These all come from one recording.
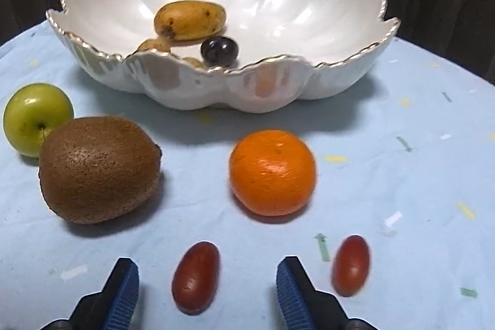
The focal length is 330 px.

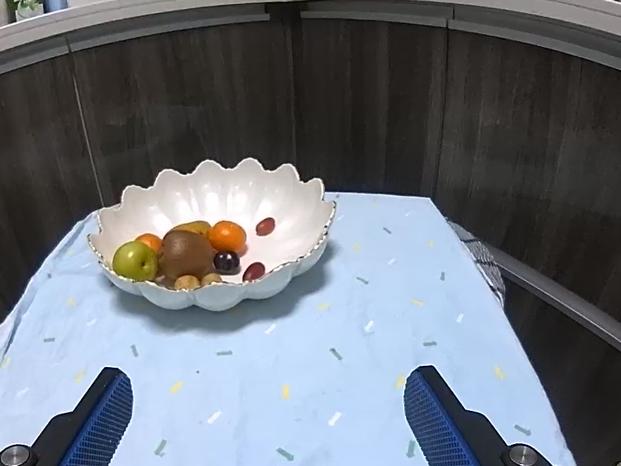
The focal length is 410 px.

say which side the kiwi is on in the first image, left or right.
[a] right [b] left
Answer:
[b] left
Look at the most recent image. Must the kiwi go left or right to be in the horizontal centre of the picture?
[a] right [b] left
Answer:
[a] right
